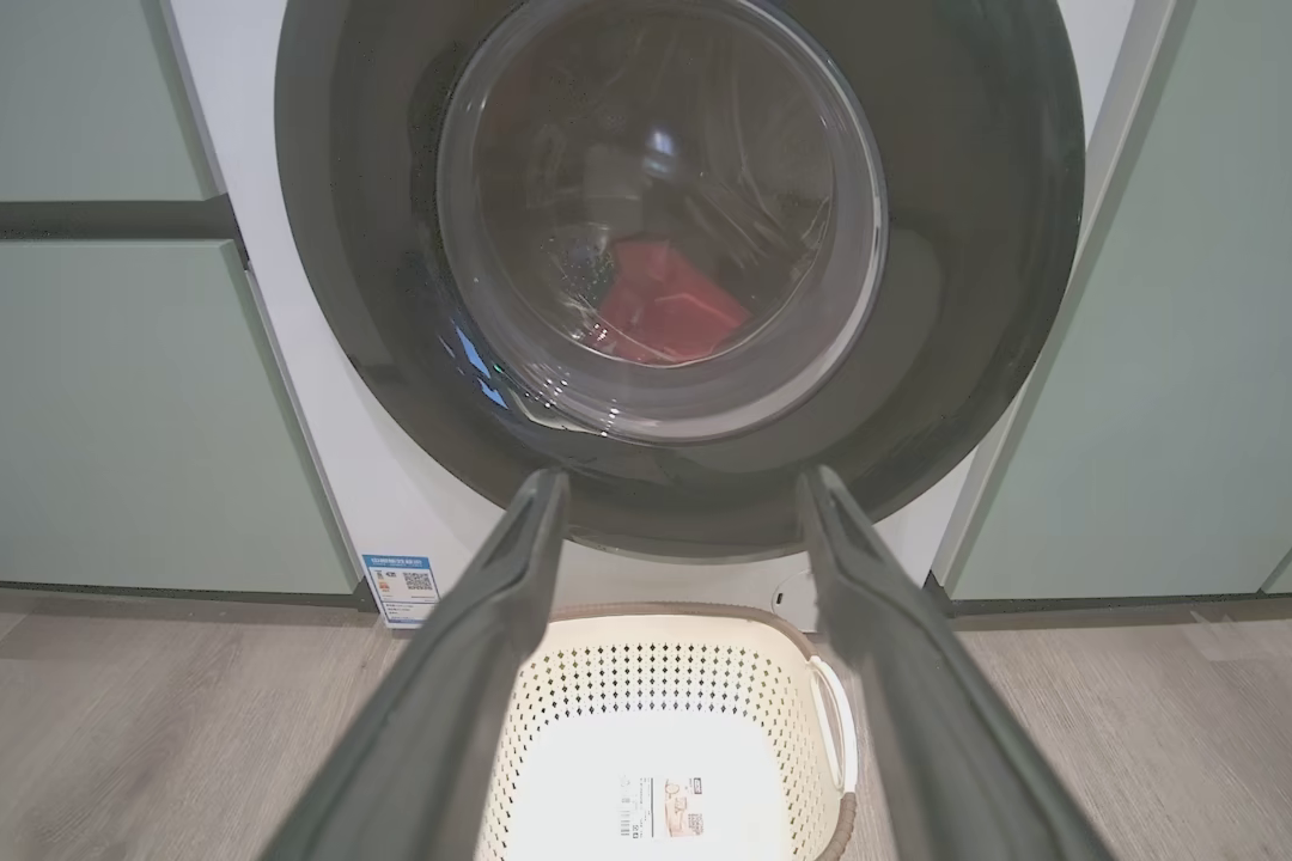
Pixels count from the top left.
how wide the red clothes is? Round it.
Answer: roughly 4 in
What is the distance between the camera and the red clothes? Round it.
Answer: Looks like 19 in.
